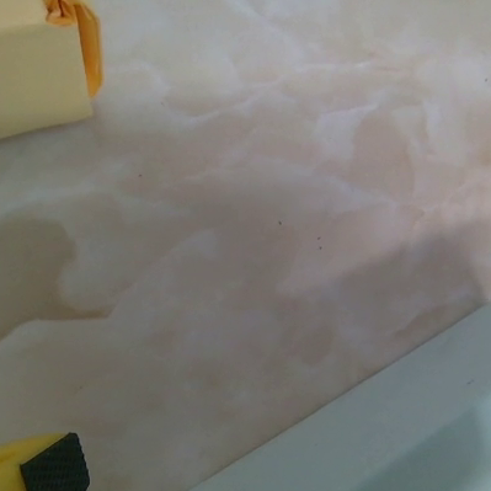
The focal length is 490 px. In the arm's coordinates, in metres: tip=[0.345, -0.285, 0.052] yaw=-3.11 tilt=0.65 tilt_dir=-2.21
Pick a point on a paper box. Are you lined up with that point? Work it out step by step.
Paper box: at (14, 49)
Where the gripper would land if lowered vertically: (255, 419)
Offset right in the image ≈ -0.053 m
Offset up in the image ≈ 0.069 m
Image right, in the arm's axes = (cos(yaw), sin(yaw)) = (cos(-3.11), sin(-3.11)) = (-1.000, -0.032)
Image up, in the arm's axes = (-sin(yaw), cos(yaw)) = (0.032, -1.000)
Move = offset right * image right + offset up * image up = -0.053 * (-1.000, -0.032) + 0.069 * (0.032, -1.000) = (0.055, -0.067) m
New position = tip + move = (0.345, -0.285) + (0.055, -0.067) = (0.400, -0.352) m
Distance to move = sqrt(0.055^2 + (-0.067)^2) = 0.087 m
Lined up (within 0.02 m)? 0.087 >= 0.02, so no
